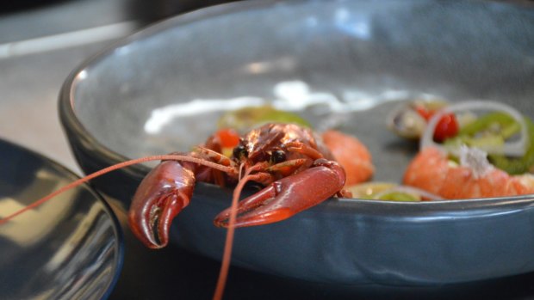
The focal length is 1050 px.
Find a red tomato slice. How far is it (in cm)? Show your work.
Pixel: (443, 124)
Edge pixels: (415, 107), (456, 134)
Apparent size = √((456 - 415)² + (134 - 107)²) = 49 px
Real size ≈ 2.2 cm
Depth = focal length · real size / apparent size = 1050 · 2.2 / 49 = 47.1 cm
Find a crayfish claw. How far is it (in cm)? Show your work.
Pixel: (288, 196)
Edge pixels: (217, 225), (343, 172)
Apparent size = √((343 - 217)² + (225 - 172)²) = 137 px
Real size ≈ 4.3 cm
Depth = focal length · real size / apparent size = 1050 · 4.3 / 137 = 33.0 cm
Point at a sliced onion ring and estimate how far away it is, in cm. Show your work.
Pixel: (479, 106)
Edge pixels: (428, 124), (527, 132)
Apparent size = √((527 - 428)² + (132 - 124)²) = 99 px
Real size ≈ 4.4 cm
Depth = focal length · real size / apparent size = 1050 · 4.4 / 99 = 46.7 cm
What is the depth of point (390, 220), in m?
0.327
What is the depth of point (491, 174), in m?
0.413
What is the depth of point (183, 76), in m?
0.497
